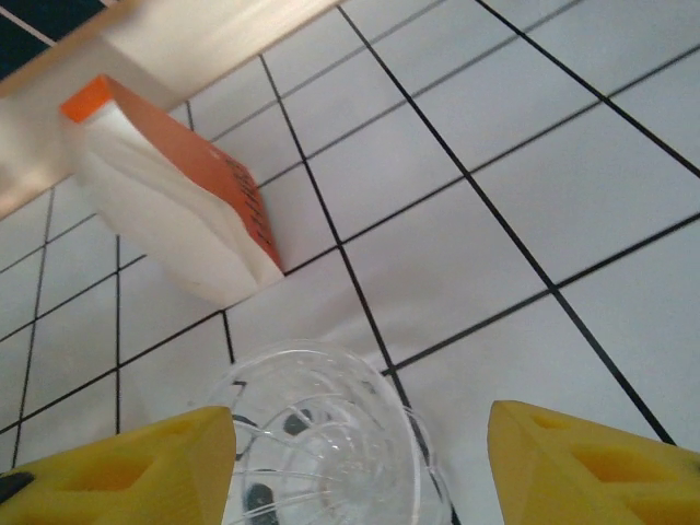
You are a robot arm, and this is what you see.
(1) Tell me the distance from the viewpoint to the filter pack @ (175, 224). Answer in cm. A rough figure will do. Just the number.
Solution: 27
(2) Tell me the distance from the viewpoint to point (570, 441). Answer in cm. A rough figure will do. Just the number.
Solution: 7
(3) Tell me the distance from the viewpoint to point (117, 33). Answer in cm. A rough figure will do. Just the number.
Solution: 43
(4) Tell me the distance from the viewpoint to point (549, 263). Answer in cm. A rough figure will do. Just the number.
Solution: 24
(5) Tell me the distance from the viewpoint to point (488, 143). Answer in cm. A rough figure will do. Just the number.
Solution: 30
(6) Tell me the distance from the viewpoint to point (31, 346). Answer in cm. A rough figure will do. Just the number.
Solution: 39
